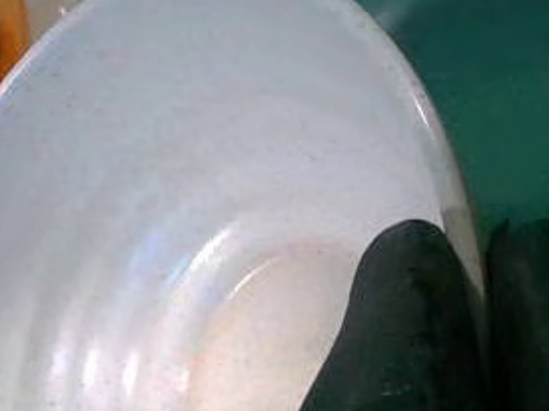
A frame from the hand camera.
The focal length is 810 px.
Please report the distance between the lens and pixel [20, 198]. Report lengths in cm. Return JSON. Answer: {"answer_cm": 18.1}
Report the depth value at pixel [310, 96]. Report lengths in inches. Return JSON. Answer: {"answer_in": 5.7}
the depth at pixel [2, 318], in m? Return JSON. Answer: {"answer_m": 0.186}
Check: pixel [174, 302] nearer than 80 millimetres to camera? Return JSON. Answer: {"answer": false}
